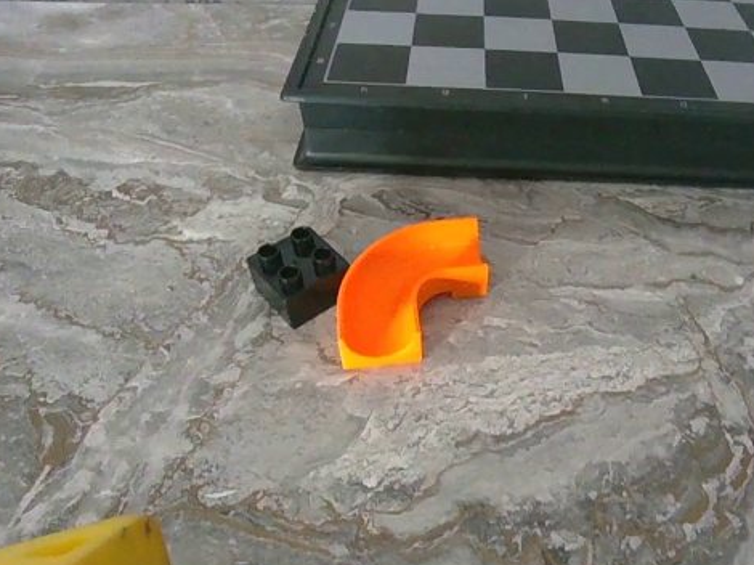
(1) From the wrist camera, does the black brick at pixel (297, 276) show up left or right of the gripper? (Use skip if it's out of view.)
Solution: left
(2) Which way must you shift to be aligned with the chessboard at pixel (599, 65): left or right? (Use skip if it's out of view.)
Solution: right
